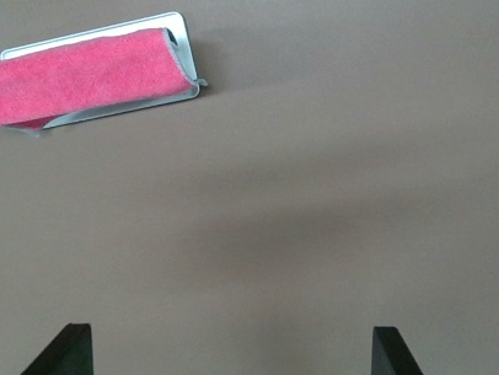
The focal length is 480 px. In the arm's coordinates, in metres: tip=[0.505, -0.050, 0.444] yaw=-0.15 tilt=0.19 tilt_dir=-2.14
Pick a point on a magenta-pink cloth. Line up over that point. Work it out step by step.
Magenta-pink cloth: pixel (23, 91)
Spot straight below the gripper: (283, 112)
Error right in the picture ≈ -0.263 m
Error up in the picture ≈ 0.045 m
Picture right, in the arm's axes = (cos(yaw), sin(yaw)) = (cos(-0.15), sin(-0.15)) = (0.989, -0.149)
Picture up, in the arm's axes = (-sin(yaw), cos(yaw)) = (0.149, 0.989)
Move = error right * picture right + error up * picture up = -0.263 * (0.989, -0.149) + 0.045 * (0.149, 0.989) = (-0.253, 0.084) m
Target = tip + move = (0.505, -0.050) + (-0.253, 0.084) = (0.252, 0.034) m
Length of the move = sqrt((-0.253)^2 + 0.084^2) = 0.267 m
Lined up before the move (within 0.02 m)? 0.267 >= 0.02, so no
